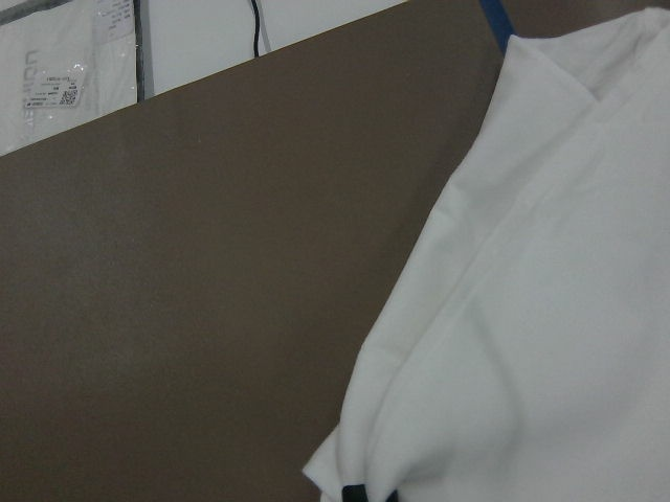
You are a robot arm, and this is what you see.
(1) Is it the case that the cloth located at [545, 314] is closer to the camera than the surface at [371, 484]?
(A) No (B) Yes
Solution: A
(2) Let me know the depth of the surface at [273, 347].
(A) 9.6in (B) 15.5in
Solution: A
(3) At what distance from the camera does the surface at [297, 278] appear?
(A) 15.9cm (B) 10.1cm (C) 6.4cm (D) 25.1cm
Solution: D
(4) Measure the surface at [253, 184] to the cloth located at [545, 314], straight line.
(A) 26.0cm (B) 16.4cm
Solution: B
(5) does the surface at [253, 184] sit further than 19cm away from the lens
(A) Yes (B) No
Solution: A
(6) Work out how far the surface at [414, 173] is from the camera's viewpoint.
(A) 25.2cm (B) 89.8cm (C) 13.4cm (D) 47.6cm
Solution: A
